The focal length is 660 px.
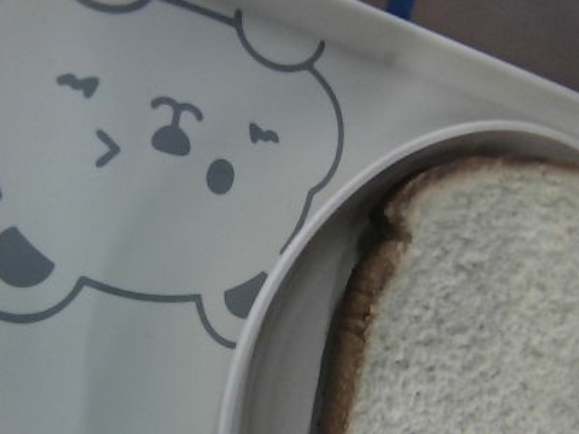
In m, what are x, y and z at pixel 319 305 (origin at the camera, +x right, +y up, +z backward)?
(0.009, -0.028, -0.208)

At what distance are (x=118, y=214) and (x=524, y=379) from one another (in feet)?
0.46

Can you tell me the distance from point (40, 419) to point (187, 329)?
50 millimetres

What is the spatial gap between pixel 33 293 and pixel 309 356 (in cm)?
8.6

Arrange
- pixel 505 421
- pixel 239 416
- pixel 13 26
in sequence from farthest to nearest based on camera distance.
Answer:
1. pixel 505 421
2. pixel 239 416
3. pixel 13 26

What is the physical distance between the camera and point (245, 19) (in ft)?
0.67

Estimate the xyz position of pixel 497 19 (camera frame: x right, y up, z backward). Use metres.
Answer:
(0.075, 0.072, -0.255)

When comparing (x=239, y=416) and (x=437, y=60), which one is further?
(x=437, y=60)

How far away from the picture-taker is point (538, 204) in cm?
22.1

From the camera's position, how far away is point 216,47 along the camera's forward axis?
0.658 ft

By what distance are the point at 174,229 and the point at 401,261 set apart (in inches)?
2.67

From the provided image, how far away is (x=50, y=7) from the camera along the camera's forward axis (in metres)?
0.18

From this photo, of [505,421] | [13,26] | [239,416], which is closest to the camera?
[13,26]

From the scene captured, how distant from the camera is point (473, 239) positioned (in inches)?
8.11

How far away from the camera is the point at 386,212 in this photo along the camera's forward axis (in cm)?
19.7

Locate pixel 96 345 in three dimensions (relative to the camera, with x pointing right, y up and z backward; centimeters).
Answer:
(-5.6, -3.7, -18.7)

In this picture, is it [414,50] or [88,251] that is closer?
[88,251]

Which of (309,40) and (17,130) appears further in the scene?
(309,40)

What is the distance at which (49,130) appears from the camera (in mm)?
178

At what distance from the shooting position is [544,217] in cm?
22.3

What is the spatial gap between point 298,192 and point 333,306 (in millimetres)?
39

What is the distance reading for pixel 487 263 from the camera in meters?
0.21

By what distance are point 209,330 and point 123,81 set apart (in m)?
0.08
